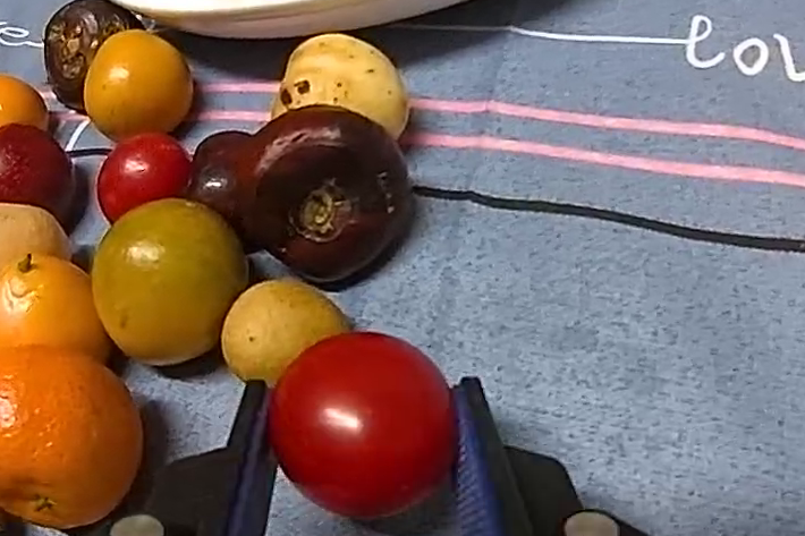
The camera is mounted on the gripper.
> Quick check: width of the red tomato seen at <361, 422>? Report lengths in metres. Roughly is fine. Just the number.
0.03
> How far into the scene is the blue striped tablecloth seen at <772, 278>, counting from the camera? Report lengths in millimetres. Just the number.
138
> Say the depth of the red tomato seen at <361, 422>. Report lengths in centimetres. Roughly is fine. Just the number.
10
